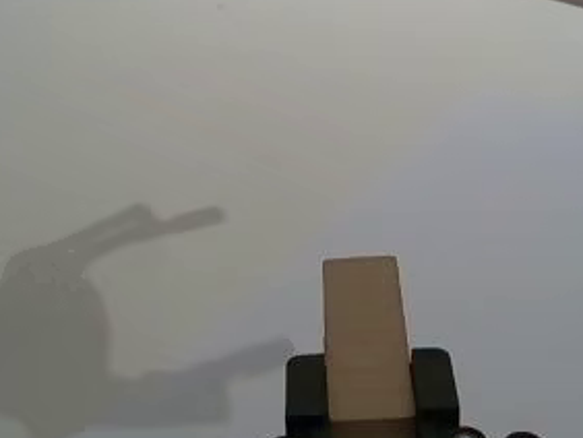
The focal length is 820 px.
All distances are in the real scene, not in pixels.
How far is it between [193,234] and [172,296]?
0.03 meters

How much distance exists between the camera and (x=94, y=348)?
11.61 inches

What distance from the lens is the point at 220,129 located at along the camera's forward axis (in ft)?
1.27

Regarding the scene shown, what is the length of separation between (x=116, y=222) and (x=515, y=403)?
0.18 meters

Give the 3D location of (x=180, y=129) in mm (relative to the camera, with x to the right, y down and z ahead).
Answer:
(-52, -43, 390)

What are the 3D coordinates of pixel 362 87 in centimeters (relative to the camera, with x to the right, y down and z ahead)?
(3.7, -6.8, 41.3)

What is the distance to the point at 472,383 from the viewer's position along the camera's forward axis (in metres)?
0.27

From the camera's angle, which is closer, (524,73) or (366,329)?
(366,329)

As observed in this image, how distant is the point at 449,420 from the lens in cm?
15.7

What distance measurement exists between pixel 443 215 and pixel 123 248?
130 mm

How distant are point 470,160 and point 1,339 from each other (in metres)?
0.21

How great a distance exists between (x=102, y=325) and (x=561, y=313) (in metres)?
0.17

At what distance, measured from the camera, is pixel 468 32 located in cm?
46.6

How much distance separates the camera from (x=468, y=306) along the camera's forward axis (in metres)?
0.29

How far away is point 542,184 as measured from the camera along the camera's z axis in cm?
34.6

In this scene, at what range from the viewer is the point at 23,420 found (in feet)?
0.91

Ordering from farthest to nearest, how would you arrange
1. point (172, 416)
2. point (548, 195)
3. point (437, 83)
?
point (437, 83) → point (548, 195) → point (172, 416)

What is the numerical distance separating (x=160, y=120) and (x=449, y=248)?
0.527 ft

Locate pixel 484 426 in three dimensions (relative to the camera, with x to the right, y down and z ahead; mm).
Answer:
(60, 64, 252)

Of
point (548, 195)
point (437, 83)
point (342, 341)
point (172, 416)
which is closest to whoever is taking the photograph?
point (342, 341)

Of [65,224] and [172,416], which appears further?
[65,224]

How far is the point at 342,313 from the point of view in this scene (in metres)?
0.17

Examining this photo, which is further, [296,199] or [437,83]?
[437,83]
